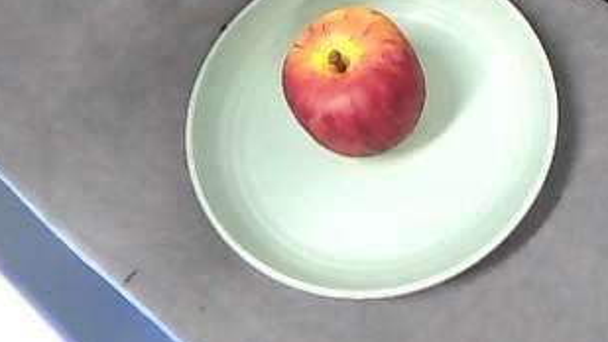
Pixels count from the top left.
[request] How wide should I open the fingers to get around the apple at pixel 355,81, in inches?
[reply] 2.6 inches
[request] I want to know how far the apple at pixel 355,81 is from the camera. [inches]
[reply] 17.0 inches
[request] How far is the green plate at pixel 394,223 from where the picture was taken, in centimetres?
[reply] 47.7 centimetres
